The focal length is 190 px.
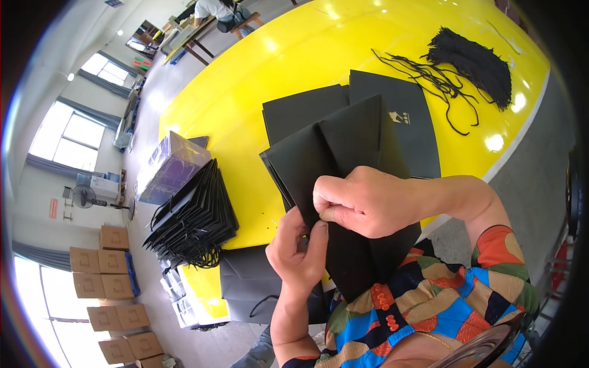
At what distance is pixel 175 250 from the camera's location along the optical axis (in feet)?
1.491

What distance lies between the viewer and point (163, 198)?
54.8 cm

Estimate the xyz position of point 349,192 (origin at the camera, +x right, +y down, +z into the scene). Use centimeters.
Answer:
(4.7, 0.0, 15.6)

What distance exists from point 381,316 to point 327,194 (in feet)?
0.679

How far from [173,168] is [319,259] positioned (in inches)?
19.66

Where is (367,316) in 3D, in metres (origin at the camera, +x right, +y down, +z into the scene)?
(0.113, 0.191, 0.227)

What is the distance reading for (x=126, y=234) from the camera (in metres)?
2.414

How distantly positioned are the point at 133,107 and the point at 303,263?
6.900 meters

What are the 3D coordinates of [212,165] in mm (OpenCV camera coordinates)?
(-233, -75, 500)

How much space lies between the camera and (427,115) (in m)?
0.358

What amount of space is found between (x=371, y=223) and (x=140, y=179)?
2.289 ft

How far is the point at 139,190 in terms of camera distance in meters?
0.478

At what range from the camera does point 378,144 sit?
0.796ft

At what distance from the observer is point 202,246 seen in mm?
455

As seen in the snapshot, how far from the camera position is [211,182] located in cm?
45.0

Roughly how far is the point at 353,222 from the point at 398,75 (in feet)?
1.642

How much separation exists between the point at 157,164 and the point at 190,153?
0.383 ft

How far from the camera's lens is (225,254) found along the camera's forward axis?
517mm
